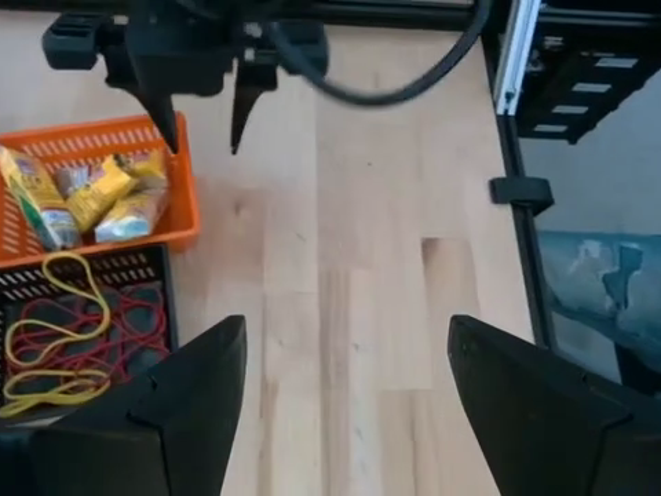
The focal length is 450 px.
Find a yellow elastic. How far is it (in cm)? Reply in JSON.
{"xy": [88, 385], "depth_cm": 33.6}
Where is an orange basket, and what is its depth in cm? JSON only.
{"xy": [76, 145], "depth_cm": 36.6}
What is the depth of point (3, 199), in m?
0.338
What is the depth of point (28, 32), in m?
0.455
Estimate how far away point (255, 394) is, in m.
0.349
